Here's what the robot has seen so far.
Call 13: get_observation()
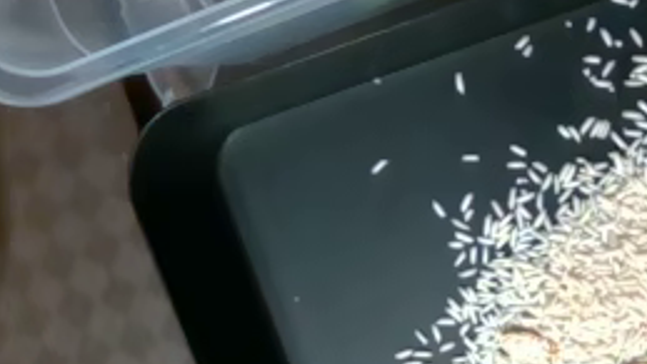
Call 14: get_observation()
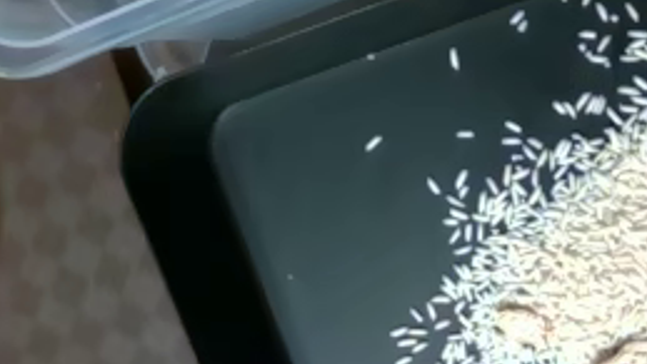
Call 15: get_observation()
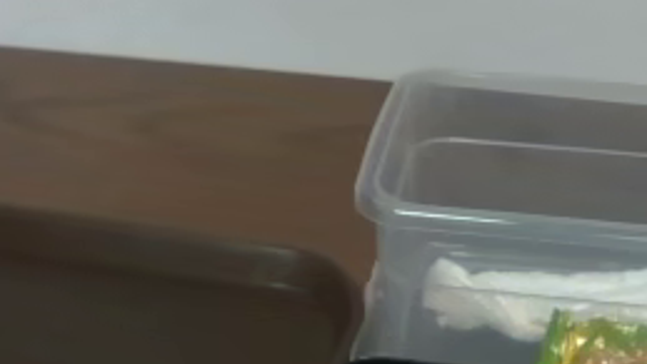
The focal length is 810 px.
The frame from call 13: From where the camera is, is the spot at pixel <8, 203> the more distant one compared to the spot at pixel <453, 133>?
Yep
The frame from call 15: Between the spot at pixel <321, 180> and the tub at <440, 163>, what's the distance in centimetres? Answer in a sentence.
distance from the spot at pixel <321, 180> to the tub at <440, 163> is roughly 12.4 centimeters
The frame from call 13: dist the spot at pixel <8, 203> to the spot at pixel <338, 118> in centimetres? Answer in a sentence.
The distance separating the spot at pixel <8, 203> and the spot at pixel <338, 118> is roughly 12.4 centimeters.
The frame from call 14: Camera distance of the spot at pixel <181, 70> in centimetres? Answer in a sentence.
In camera coordinates, the spot at pixel <181, 70> has a depth of 25.5 centimeters.
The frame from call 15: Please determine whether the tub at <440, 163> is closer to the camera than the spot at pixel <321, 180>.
Yep
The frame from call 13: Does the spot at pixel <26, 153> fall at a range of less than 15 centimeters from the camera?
Nope
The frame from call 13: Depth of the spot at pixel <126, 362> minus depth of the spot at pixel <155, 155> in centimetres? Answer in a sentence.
The spot at pixel <126, 362> is farther from the camera than the spot at pixel <155, 155> by 4.7 centimeters.
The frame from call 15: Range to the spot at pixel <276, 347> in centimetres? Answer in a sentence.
The camera is separated from the spot at pixel <276, 347> by 36.2 centimeters.
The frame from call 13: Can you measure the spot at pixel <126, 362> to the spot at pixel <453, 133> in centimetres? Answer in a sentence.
The spot at pixel <126, 362> and the spot at pixel <453, 133> are 14.4 centimeters apart.
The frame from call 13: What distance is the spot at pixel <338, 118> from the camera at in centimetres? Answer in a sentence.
The camera sees the spot at pixel <338, 118> at a depth of 27.2 centimeters.
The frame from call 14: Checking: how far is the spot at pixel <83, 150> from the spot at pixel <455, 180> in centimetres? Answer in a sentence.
A straight line from the spot at pixel <83, 150> to the spot at pixel <455, 180> would be 12.9 centimeters long.
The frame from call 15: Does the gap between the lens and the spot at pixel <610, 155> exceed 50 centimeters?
Nope
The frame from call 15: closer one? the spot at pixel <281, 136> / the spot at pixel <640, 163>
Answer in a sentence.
Comparing how far the spot at pixel <281, 136> and the spot at pixel <640, 163> are from the camera, the nearer is the spot at pixel <640, 163>.
